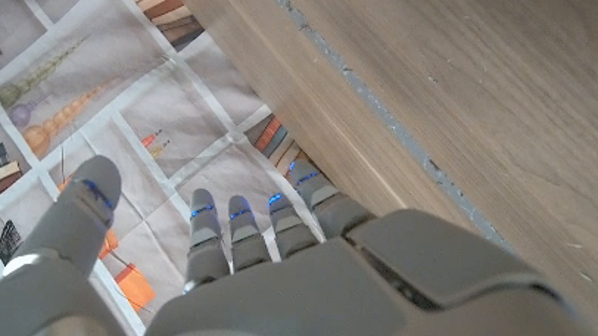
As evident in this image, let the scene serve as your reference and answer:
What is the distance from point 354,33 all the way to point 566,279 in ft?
0.751

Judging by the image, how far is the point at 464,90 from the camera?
23.8 cm

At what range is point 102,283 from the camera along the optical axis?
1.544ft

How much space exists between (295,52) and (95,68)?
42.2 centimetres

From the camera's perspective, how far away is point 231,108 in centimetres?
58.5

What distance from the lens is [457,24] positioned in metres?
0.213

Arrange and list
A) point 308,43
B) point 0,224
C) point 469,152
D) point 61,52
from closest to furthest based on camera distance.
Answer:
point 469,152
point 308,43
point 0,224
point 61,52

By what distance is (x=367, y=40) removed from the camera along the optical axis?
0.279 meters

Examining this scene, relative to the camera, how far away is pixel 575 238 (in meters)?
0.244

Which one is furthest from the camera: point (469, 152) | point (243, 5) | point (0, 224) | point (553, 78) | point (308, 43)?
point (0, 224)

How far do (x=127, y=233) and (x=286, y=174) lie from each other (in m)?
0.275

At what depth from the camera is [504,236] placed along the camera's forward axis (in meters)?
0.299

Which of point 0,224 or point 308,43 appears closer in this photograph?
point 308,43

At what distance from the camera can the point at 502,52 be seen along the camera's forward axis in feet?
0.664

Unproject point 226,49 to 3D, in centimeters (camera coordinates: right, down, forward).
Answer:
(-13.2, -19.2, 57.8)

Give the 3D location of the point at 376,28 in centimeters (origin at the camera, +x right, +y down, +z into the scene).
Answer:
(5.4, -9.4, 26.4)

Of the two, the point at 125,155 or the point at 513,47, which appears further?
the point at 125,155

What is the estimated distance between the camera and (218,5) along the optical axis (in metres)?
0.479

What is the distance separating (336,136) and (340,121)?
0.121 ft

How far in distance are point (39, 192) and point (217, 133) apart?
0.325 metres

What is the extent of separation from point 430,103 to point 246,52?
1.044ft

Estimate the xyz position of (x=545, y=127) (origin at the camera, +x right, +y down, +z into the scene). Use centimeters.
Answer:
(13.3, -2.0, 21.1)

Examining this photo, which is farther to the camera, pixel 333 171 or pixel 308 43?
pixel 333 171
